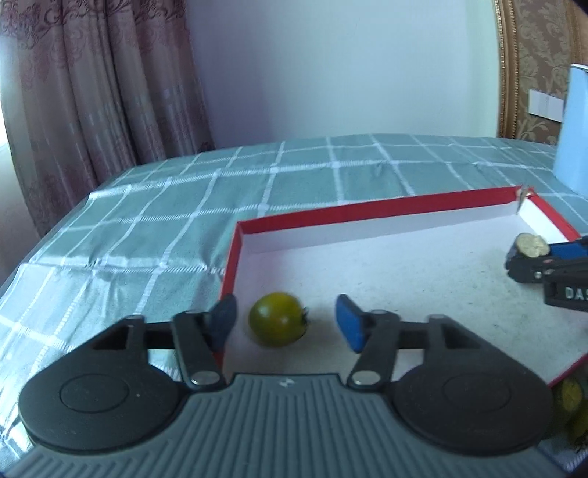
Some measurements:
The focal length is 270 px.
[request] Estimate how far from the lens the green tomato is.
[reply] Depth: 149mm.
[request] Estimate the green tomato's real width, not how big it looks in the image.
[reply] That'd be about 32mm.
